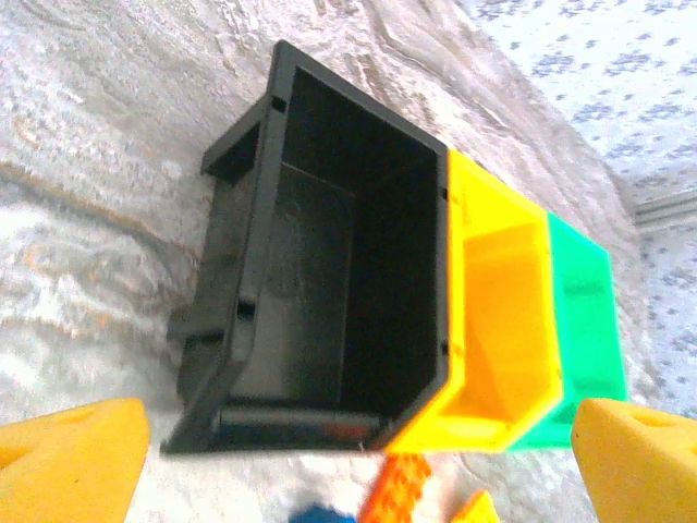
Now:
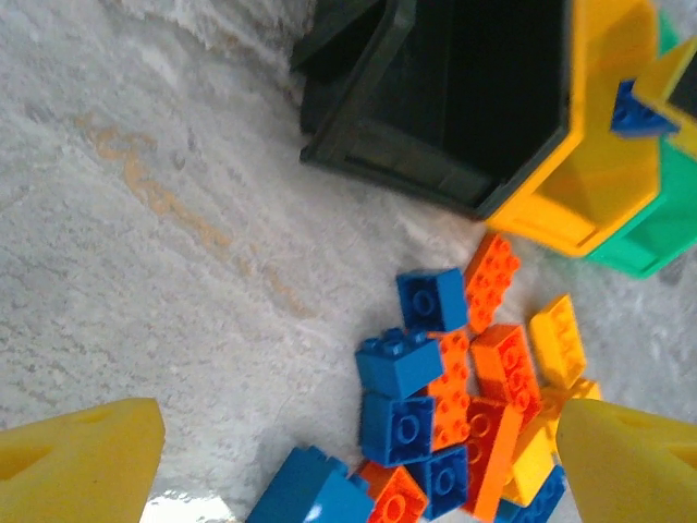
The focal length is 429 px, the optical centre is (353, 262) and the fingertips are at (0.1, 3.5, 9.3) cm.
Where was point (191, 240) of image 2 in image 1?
out of view
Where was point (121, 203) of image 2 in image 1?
out of view
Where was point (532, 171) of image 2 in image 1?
[419, 411]
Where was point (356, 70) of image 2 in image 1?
[200, 392]
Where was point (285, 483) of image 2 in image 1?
out of view
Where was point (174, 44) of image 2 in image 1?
[35, 341]
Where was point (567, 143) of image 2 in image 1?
[449, 387]
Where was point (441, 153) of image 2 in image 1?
[321, 410]
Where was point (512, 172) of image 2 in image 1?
[398, 414]
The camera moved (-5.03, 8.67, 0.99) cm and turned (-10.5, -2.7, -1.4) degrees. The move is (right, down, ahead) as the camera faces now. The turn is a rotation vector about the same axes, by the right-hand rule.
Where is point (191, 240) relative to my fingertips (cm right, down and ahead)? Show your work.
Same point in image 1: out of view, so can't triangulate
Depth: about 17.5 cm
Right of the camera = (x - centre x) * depth / focal length = (191 - 353) * 17.5 / 429 = -6.6 cm
Down from the camera = (y - centre y) * depth / focal length = (240 - 262) * 17.5 / 429 = -0.9 cm
Offset = (right, down, depth) - fingertips = (-6.6, -0.9, 17.5) - (0.1, 3.5, 9.3) = (-6.7, -4.4, 8.2) cm
Is that point where the fingertips would close? no
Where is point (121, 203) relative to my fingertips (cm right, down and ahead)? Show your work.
Same point in image 1: out of view, so can't triangulate
Depth: about 16.0 cm
Right of the camera = (x - centre x) * depth / focal length = (121 - 353) * 16.0 / 429 = -8.7 cm
Down from the camera = (y - centre y) * depth / focal length = (203 - 262) * 16.0 / 429 = -2.2 cm
Offset = (right, down, depth) - fingertips = (-8.7, -2.2, 16.0) - (0.1, 3.5, 9.3) = (-8.8, -5.7, 6.7) cm
Is that point where the fingertips would close? no
